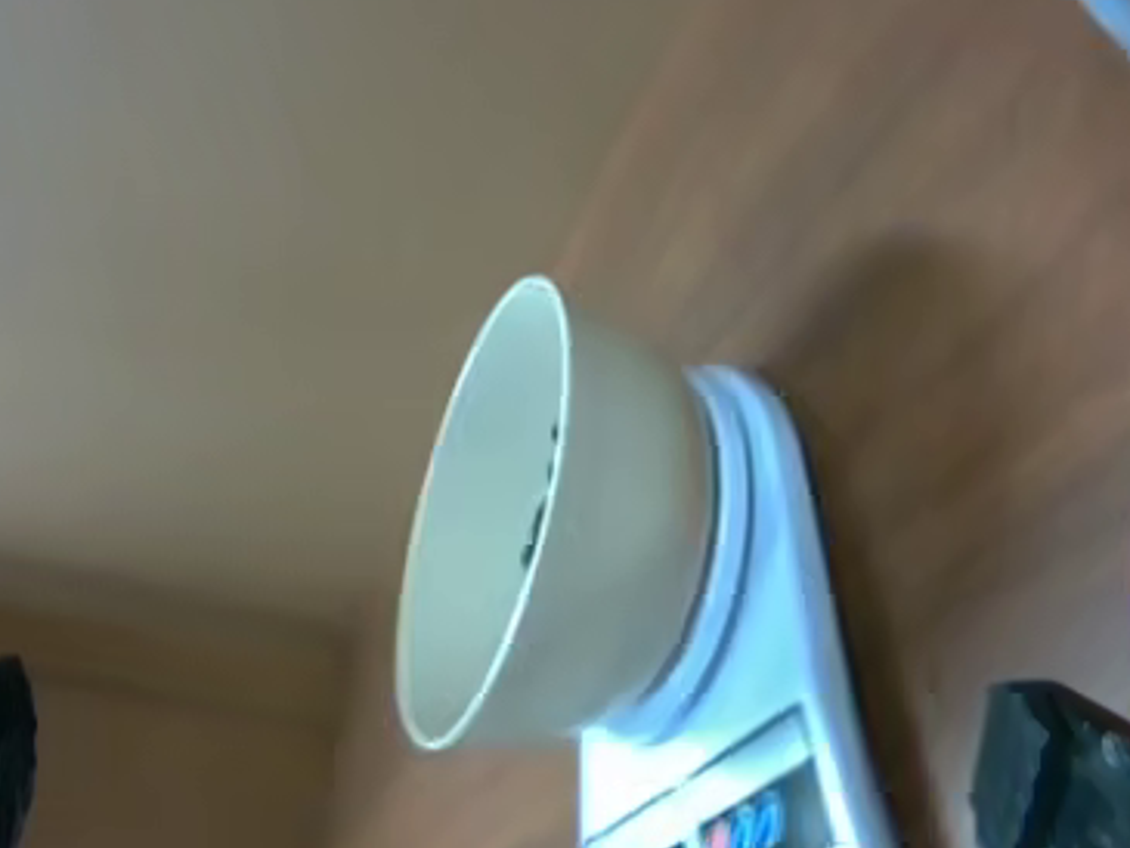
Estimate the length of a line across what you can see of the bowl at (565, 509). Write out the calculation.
True size ≈ 13.1 cm
Opposite edges: (501, 741), (620, 334)
Apparent size = √((620 − 501)² + (741 − 334)²) = 424 px
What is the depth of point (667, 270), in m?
0.517
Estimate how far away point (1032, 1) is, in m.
0.304
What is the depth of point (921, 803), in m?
0.261
